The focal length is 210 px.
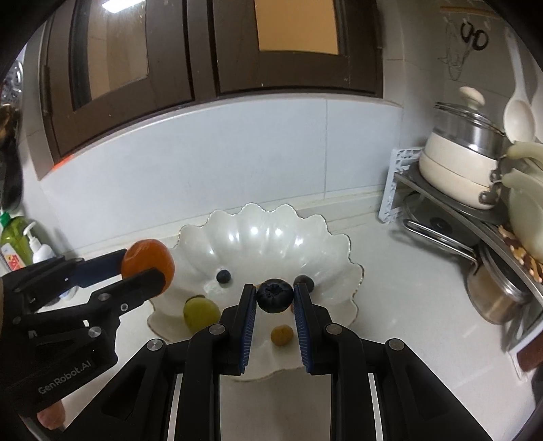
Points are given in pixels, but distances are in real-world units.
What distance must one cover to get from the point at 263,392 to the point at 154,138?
1.246ft

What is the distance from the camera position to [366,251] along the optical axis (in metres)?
0.35

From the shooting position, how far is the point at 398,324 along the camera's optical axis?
0.24 metres

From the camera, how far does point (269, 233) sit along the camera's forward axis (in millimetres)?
358

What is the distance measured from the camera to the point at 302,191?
392 millimetres

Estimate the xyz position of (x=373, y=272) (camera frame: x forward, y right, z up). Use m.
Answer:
(0.317, 0.165, -0.065)

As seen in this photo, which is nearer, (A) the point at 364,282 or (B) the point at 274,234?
(A) the point at 364,282

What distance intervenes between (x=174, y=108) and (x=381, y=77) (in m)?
0.44

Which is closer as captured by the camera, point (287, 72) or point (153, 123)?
point (153, 123)

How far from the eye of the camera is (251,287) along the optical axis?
0.380 ft

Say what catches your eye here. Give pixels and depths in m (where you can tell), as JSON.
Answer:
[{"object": "green bottle", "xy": [12, 244]}, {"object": "steel pot", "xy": [492, 295]}, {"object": "white pump bottle", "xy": [40, 249]}, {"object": "metal corner rack", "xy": [451, 210], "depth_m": 0.229}, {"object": "white scalloped bowl", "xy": [265, 231], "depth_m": 0.359}]

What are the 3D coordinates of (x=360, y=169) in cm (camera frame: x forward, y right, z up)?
(39.0, 17.7, 13.0)

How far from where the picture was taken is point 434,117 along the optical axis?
0.34m

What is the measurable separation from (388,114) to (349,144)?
115 millimetres

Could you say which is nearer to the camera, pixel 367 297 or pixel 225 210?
pixel 367 297

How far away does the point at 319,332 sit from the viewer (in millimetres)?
78

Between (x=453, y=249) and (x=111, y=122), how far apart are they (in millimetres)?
653

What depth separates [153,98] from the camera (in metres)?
0.27
